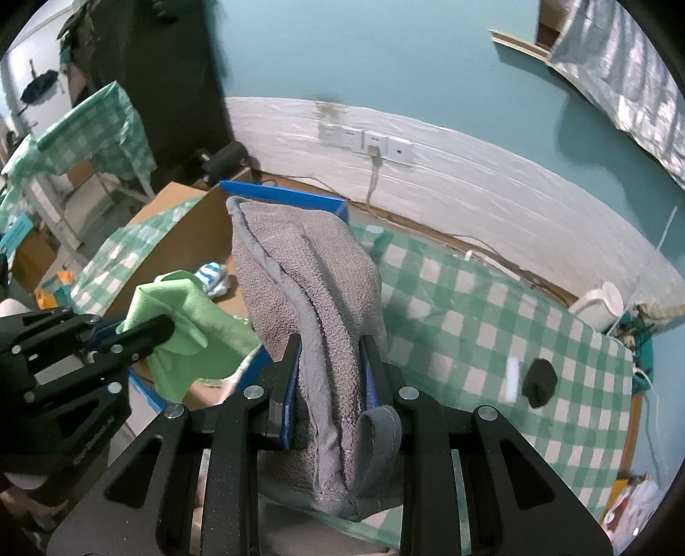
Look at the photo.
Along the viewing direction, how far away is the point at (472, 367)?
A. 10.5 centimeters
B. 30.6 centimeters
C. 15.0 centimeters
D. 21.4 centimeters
B
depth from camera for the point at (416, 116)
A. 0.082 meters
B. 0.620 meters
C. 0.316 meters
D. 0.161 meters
B
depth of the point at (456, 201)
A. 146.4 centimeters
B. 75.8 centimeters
B
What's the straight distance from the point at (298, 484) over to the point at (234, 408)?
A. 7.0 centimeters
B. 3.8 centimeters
B
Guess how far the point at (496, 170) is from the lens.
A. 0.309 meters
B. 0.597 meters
B
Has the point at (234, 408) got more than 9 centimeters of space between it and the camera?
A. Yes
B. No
B
